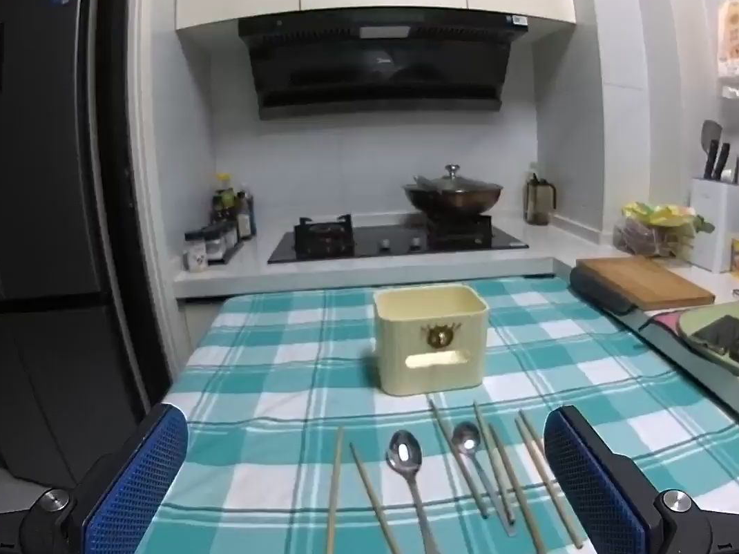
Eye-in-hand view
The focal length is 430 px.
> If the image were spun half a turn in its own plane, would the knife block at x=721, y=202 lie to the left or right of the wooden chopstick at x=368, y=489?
left
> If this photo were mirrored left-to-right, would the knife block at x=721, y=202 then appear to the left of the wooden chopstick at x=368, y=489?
yes
